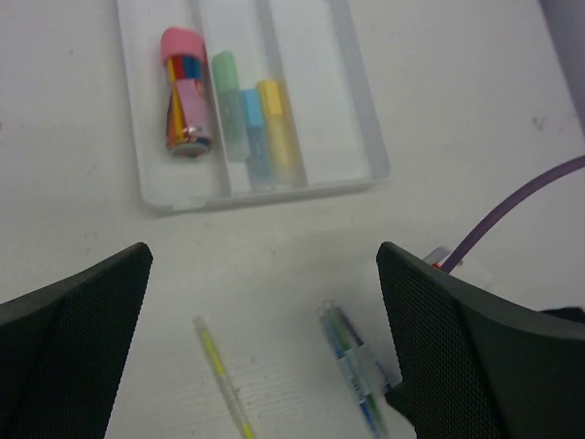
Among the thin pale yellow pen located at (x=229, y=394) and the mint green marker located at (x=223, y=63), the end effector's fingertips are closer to the thin pale yellow pen.
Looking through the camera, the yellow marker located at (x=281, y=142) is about forty centimetres away.
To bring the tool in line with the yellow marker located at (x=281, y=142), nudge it right.
